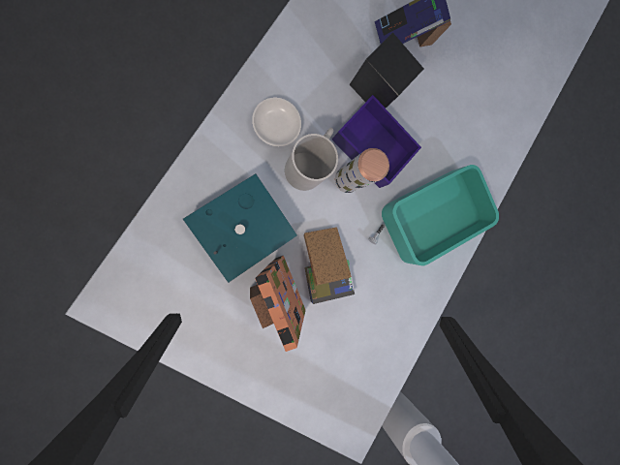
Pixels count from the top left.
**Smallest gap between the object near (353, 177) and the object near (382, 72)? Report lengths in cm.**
about 13 centimeters

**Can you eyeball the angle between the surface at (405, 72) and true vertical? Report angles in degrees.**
about 90 deg

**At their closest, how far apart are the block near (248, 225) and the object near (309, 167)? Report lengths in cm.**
about 5 centimeters

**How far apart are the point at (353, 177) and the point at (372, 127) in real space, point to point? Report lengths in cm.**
about 17 centimeters

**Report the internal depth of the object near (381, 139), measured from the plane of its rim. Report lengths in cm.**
about 4 centimeters

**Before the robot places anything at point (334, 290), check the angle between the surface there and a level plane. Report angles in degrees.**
about 0 deg

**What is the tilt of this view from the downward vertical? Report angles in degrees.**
about 12 deg

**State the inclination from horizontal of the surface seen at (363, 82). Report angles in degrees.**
about 90 deg

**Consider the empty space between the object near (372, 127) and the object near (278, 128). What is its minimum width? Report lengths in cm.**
about 7 centimeters

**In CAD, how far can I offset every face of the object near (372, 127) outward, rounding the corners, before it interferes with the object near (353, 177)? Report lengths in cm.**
about 1 centimeter

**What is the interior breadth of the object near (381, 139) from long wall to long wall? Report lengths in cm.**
about 9 centimeters

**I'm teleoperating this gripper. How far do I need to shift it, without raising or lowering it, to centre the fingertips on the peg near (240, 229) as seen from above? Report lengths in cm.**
about 5 centimeters

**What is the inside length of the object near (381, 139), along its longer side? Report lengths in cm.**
about 13 centimeters

